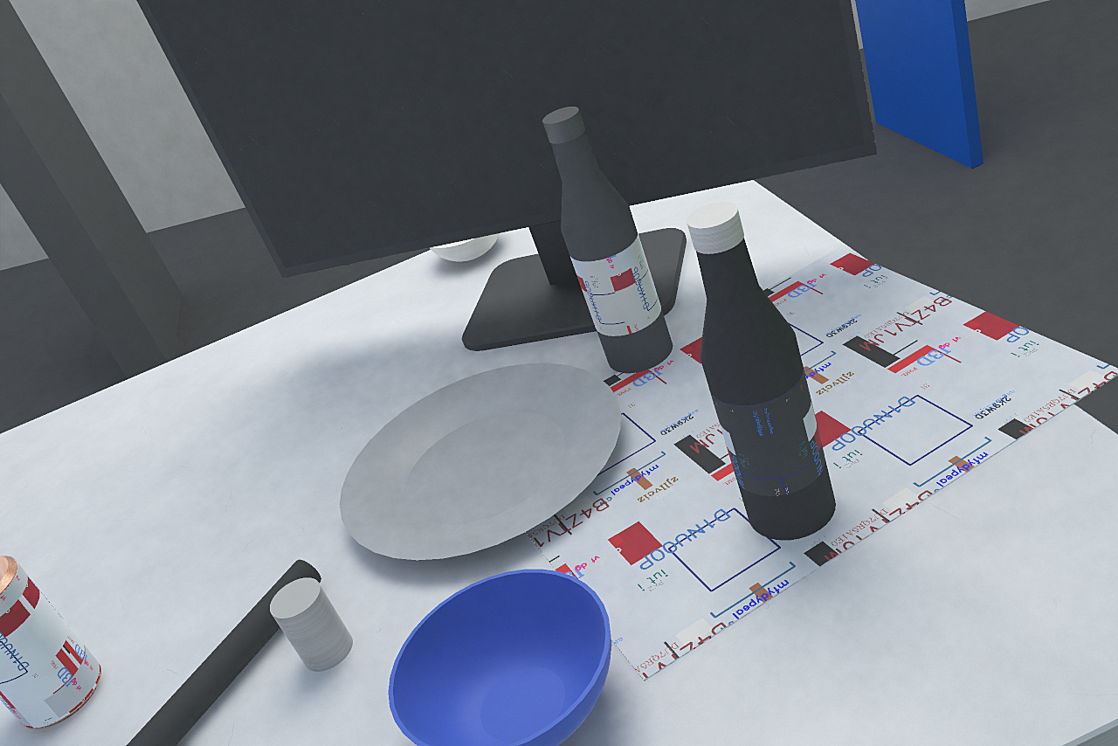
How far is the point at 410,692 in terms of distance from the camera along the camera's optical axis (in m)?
0.66

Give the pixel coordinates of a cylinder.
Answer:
[311, 624]

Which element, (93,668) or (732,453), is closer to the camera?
(732,453)

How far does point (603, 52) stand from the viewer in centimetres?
93.5

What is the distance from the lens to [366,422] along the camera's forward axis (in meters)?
1.01

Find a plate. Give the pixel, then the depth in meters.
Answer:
(480,461), 0.890 meters

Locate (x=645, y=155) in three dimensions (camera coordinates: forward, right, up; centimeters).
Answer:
(98.4, 8.0, 20.1)

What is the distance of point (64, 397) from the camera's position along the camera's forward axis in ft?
10.34

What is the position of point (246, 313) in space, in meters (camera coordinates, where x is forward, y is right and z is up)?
(3.235, -0.946, 0.181)

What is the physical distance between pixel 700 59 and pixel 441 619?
527 mm

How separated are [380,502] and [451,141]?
0.36 meters

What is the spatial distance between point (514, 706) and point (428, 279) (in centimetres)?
65.9

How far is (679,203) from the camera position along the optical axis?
3.883ft

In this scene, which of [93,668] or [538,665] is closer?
[538,665]

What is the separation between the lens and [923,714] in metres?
0.57

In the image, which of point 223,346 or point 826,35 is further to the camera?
point 223,346

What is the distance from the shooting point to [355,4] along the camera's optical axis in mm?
951

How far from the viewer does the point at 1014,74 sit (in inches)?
113.98

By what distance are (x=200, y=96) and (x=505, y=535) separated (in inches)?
21.90
